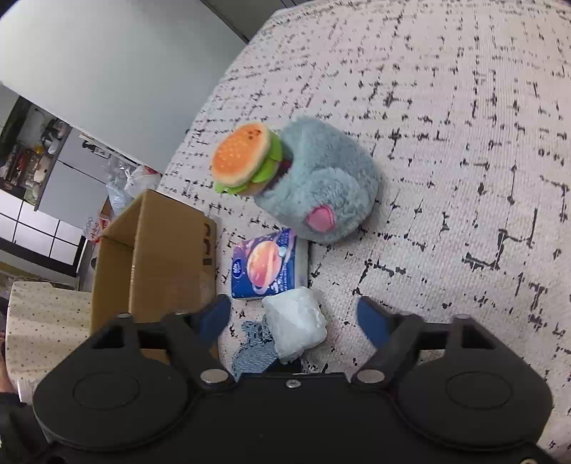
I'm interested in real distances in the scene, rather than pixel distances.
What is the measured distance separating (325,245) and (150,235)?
15.6cm

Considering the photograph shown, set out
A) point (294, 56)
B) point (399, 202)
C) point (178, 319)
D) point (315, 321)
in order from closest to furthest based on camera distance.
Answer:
point (178, 319)
point (315, 321)
point (399, 202)
point (294, 56)

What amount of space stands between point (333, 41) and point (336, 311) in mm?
328

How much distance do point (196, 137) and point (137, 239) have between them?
0.830 ft

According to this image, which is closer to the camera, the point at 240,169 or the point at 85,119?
the point at 240,169

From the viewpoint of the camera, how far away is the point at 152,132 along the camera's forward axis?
1.15 meters

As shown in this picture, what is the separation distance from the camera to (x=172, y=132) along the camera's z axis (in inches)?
48.31

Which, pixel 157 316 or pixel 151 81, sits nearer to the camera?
pixel 157 316

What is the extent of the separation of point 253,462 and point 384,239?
157mm

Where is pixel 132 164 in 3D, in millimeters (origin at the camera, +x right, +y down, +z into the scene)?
(-952, -417, 1334)

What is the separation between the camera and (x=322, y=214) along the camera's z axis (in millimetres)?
151

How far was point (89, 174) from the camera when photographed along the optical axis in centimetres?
182.9

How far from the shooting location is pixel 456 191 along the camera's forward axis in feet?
0.49

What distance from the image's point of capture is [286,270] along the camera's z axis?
19.2 cm

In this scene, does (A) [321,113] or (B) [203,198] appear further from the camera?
(B) [203,198]

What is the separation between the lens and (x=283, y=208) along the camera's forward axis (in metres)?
0.16

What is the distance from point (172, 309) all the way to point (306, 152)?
0.17 meters

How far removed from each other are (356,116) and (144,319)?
0.26 m

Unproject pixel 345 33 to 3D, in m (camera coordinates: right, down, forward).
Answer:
(0.070, -0.269, 0.275)

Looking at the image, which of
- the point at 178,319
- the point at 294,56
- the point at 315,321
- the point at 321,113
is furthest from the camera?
the point at 294,56

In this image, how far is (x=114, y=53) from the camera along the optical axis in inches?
32.61

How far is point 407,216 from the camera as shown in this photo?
6.53 inches

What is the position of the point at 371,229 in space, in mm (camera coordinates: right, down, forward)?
(55, -4, 181)
